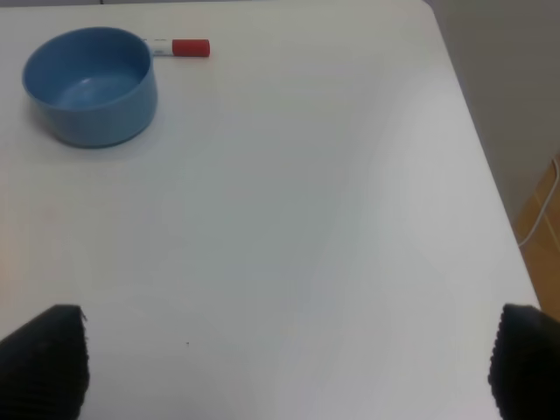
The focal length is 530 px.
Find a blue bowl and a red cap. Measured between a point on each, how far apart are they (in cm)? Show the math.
Blue bowl: pixel (88, 79), depth: about 54.4 cm
Red cap: pixel (184, 47), depth: about 57.4 cm
Offset across the image: about 10.0 cm
Depth offset = 57.4 - 54.4 = 3.0 cm
Distance = sqrt(offset across the image^2 + depth offset^2) = sqrt(10.0^2 + 3.0^2) = 10.4 cm
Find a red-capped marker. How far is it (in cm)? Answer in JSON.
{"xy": [162, 47], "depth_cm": 57.6}
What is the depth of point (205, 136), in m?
0.515
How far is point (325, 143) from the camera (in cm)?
51.2
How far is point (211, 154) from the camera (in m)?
0.501
